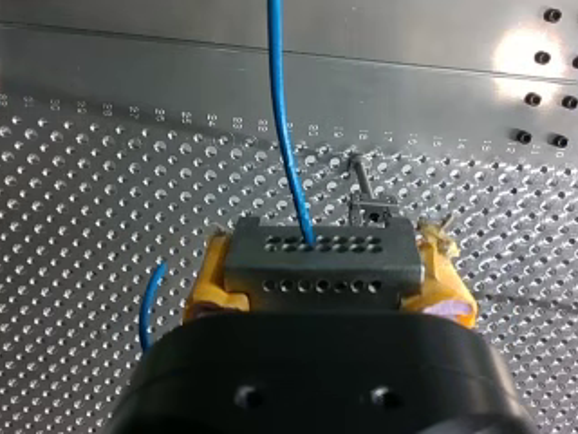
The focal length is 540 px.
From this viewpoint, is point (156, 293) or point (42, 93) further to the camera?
point (156, 293)

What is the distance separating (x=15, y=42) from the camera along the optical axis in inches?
16.36

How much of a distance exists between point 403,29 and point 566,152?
0.545ft

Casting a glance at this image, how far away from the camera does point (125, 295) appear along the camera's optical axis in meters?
0.489

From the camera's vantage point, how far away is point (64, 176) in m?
0.452

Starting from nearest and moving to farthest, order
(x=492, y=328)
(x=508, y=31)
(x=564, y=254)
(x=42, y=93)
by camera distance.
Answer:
(x=508, y=31) → (x=42, y=93) → (x=564, y=254) → (x=492, y=328)

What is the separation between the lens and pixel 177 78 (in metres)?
0.420

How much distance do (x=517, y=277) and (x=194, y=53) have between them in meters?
0.330

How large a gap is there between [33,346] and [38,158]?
0.184 metres

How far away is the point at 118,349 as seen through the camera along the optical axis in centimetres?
51.1

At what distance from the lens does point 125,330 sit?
502 millimetres

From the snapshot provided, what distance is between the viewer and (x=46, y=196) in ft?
1.506

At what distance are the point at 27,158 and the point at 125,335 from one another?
0.175 m

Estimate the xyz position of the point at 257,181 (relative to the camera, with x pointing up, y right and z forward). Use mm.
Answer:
(29, -26, 448)

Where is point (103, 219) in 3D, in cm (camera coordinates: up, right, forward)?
(-0.2, -15.5, 46.4)

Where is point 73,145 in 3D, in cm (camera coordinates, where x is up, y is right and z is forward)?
(5.6, -17.1, 44.2)

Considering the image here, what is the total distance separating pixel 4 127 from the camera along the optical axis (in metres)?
0.440

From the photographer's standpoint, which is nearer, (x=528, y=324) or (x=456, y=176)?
(x=456, y=176)

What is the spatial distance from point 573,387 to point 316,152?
0.340 m

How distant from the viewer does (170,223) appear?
18.20 inches

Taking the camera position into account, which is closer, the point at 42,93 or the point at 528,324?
the point at 42,93

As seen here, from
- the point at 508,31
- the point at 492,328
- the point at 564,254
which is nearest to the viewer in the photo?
the point at 508,31

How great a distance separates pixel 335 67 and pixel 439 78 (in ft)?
0.266
